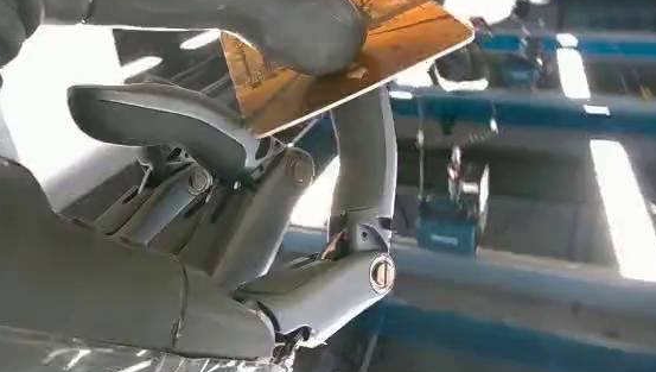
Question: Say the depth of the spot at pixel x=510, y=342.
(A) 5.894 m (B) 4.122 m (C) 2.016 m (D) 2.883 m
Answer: C

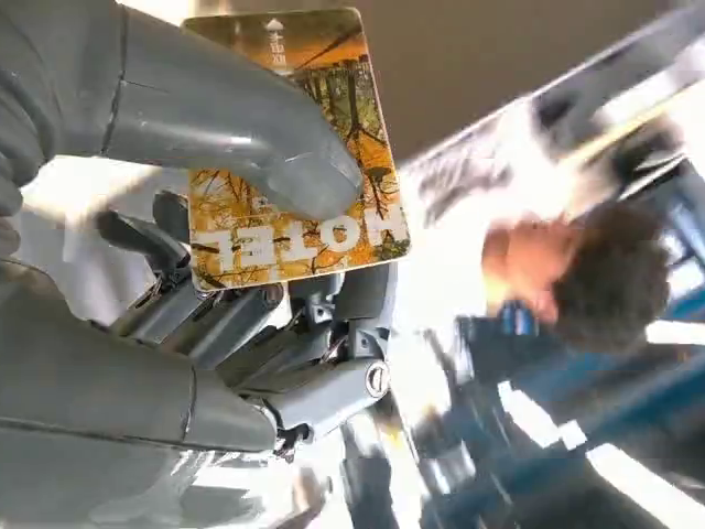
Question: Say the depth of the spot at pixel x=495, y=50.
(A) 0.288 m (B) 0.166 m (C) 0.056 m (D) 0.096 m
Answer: A

